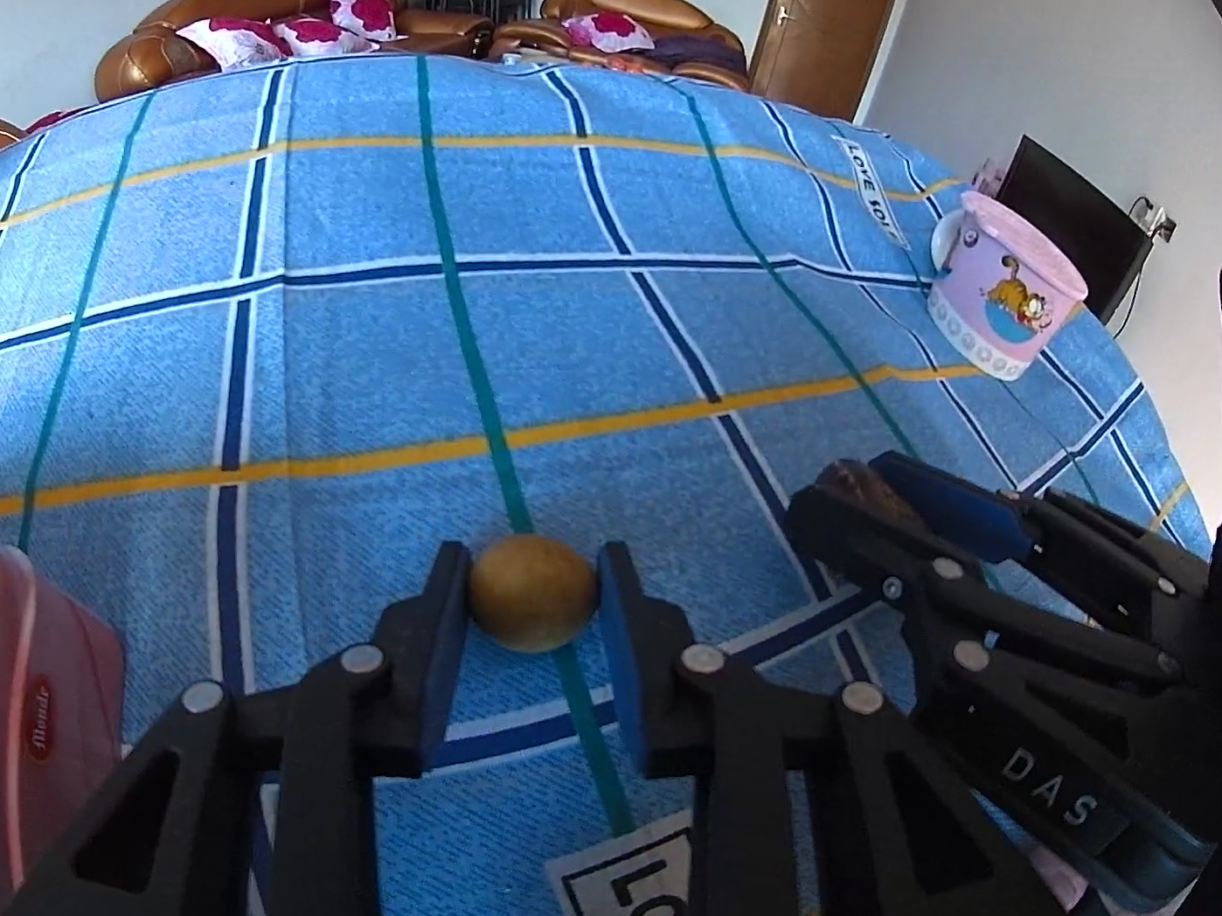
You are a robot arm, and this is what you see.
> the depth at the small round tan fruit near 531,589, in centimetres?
10.5 cm
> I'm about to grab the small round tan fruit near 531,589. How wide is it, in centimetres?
2.7 cm
